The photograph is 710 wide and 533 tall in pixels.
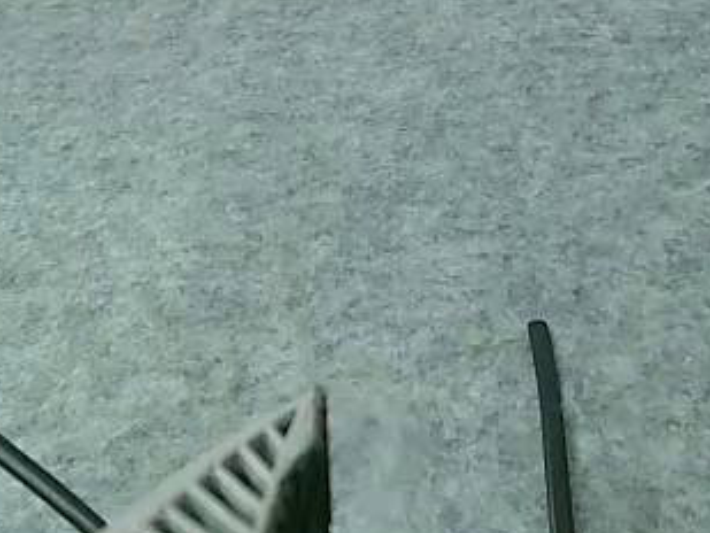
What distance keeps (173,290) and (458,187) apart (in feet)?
0.30

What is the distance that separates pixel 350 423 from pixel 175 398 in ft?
0.17

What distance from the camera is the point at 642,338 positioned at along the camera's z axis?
0.876 ft

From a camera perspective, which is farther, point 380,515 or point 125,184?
point 125,184

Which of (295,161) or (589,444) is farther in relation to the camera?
(295,161)

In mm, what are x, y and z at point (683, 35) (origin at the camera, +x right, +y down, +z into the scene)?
(116, -82, 357)

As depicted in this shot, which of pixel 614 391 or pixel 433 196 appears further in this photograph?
pixel 433 196

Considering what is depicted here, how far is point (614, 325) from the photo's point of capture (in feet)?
0.89

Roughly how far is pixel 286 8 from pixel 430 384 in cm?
20.7

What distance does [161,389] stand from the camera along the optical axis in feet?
0.95

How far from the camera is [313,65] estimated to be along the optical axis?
1.272ft

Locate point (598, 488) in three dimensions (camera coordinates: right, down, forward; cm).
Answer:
(5.7, 5.2, 23.9)

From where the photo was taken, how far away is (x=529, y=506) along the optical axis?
0.24 metres

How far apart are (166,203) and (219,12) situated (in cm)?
11.5

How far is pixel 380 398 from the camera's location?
27.2 cm

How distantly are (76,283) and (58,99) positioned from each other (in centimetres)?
10.6

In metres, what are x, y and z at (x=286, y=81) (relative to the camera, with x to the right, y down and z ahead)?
(-0.025, -0.068, 0.384)

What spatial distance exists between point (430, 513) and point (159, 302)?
11.4 cm

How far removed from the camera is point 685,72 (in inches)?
13.45

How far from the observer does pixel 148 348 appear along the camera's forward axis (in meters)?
0.30

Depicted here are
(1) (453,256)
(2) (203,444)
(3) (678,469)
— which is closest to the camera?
(3) (678,469)

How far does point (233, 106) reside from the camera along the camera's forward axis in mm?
378

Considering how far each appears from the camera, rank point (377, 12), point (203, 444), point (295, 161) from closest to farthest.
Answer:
point (203, 444) → point (295, 161) → point (377, 12)
